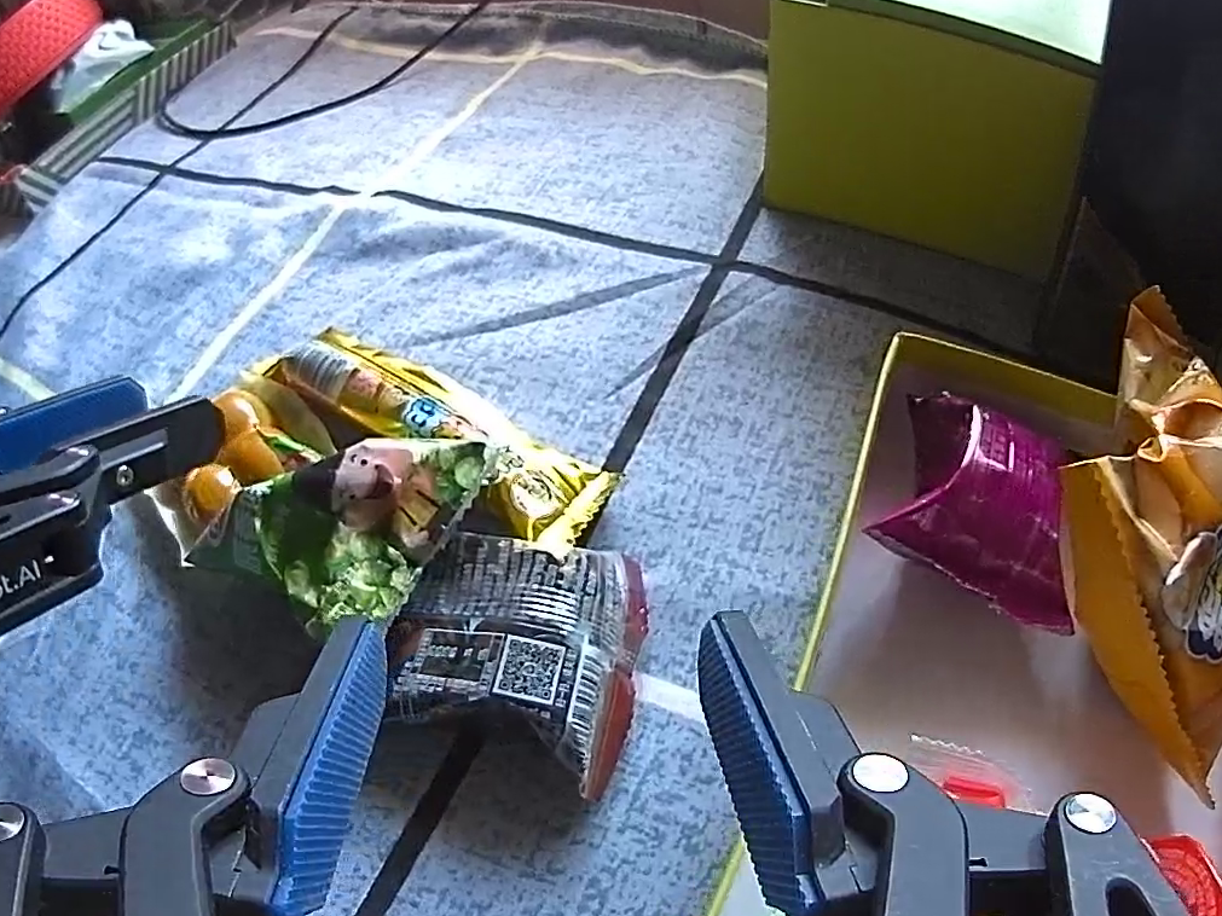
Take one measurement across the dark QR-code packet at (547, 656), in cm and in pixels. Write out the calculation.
Actual size ≈ 6.1 cm
Endpoints: (406, 603), (634, 689)
Apparent size = sqrt((634 - 406)^2 + (689 - 603)^2) = 244 px
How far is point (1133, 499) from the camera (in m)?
0.127
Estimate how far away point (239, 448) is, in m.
0.224
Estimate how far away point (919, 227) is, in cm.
25.8
